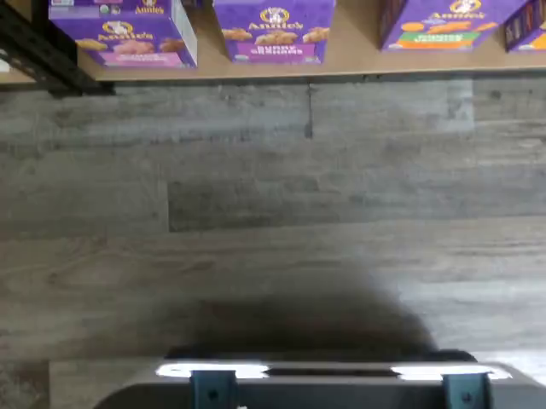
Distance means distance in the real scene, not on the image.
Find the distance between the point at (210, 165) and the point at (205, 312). about 0.238 metres
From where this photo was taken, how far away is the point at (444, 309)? about 0.821 metres
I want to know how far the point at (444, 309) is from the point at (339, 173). about 0.275 metres
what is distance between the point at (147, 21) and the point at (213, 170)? about 0.293 metres
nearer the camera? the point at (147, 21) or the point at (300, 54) the point at (147, 21)
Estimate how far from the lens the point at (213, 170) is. about 0.840 metres
